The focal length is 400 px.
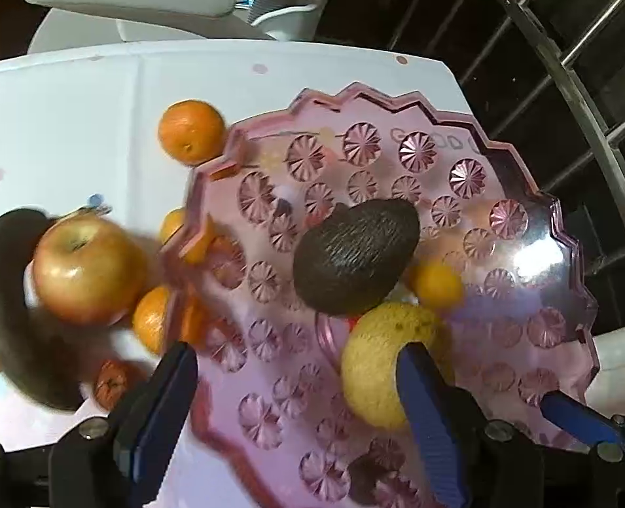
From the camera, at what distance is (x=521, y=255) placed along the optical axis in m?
0.271

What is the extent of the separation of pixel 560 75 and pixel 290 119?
0.380 metres

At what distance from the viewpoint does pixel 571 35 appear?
0.369 m

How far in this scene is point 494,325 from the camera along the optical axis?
0.888 ft

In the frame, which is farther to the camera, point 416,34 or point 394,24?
point 394,24

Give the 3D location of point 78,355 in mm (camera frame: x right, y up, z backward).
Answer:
(-139, -62, -207)

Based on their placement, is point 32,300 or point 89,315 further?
point 32,300

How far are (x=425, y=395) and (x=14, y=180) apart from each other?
295 millimetres

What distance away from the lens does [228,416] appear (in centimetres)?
16.4

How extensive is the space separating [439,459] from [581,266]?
9.39 inches

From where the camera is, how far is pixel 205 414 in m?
0.155

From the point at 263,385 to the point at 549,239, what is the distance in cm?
22.2

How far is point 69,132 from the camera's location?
0.256 m

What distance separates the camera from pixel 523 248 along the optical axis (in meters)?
0.270

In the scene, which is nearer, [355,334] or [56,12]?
[355,334]

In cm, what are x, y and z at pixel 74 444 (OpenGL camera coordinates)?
(-4.6, -3.7, -6.2)

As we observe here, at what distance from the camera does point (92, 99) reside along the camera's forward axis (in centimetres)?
27.2

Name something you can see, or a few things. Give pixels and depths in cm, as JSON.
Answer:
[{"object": "scalloped pink plastic tray", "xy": [566, 329], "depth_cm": 24.1}, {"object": "dark curved banana-like fruit", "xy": [0, 303], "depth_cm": 15.3}, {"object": "red-yellow apple", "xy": [88, 270], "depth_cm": 17.6}]
